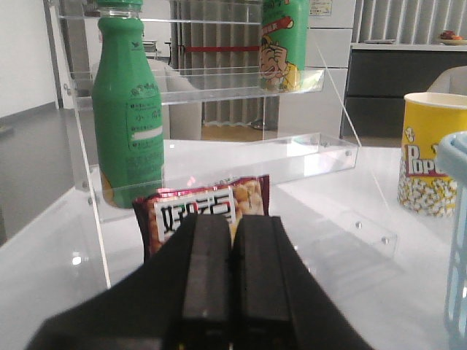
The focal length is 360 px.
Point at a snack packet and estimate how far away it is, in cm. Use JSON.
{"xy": [234, 198], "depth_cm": 36.1}
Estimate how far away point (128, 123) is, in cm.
33.6
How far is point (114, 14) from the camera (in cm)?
31.9
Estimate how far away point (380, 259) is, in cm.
46.3
